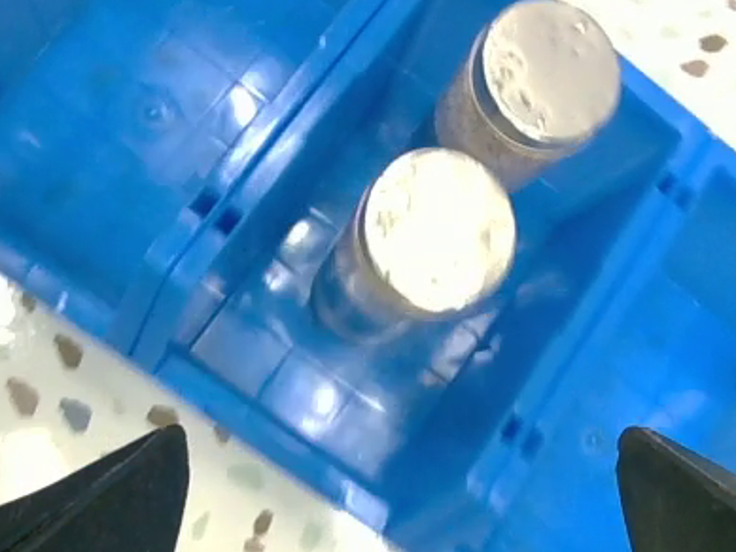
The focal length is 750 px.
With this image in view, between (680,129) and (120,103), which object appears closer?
(680,129)

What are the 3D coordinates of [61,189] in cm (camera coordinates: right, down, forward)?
(-15.5, -4.3, 39.2)

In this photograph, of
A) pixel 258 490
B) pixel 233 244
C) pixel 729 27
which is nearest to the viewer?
pixel 233 244

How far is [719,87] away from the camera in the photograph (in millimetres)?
484

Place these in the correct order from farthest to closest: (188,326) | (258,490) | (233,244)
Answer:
1. (258,490)
2. (188,326)
3. (233,244)

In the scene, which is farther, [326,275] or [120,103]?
[120,103]

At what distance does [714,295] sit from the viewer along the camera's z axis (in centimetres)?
43.1

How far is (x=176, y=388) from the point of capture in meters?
0.33

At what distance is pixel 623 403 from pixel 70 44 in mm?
362

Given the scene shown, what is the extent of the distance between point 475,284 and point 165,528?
6.13 inches

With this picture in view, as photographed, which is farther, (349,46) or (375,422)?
(375,422)

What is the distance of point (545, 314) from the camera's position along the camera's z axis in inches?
13.57

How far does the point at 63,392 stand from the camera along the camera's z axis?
1.232 feet

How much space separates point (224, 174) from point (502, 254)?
0.367 ft

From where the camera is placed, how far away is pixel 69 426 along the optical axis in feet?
1.22

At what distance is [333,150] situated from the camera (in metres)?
0.40

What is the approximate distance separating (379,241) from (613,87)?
0.11 meters

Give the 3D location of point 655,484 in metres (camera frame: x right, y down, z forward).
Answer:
(0.048, 0.035, 0.119)

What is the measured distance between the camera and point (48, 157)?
0.39 meters

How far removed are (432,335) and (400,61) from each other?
0.480 feet

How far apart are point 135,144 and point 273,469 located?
0.607ft

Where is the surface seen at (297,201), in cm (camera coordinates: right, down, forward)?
(-3.6, -3.8, 39.8)

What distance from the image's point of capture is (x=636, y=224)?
328mm
